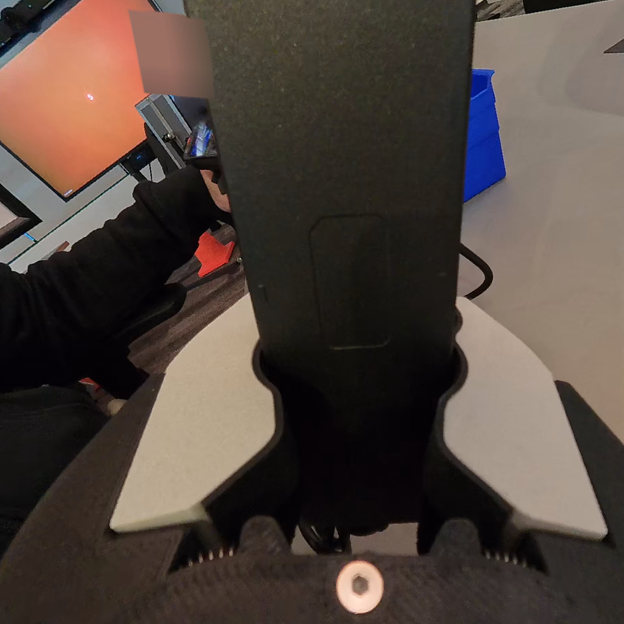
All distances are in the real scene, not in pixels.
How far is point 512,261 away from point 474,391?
0.260 m

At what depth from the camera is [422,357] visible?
0.280 ft

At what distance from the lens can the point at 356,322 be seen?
83mm

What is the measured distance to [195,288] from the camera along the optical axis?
3136 millimetres

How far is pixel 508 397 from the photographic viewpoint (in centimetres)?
7.8

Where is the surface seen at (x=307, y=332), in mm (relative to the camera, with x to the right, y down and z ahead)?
(0, 5, 86)

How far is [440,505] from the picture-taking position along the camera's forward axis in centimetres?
7.2

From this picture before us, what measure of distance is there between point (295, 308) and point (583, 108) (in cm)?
49.3

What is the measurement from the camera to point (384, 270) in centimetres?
7.7

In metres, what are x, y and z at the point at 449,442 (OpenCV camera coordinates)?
(0.027, 0.025, 0.069)

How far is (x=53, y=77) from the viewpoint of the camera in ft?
10.723

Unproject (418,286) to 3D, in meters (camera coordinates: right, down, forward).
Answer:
(0.023, -0.005, 0.077)

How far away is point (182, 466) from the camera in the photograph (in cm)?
7.1

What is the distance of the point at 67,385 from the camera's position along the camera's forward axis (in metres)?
0.564
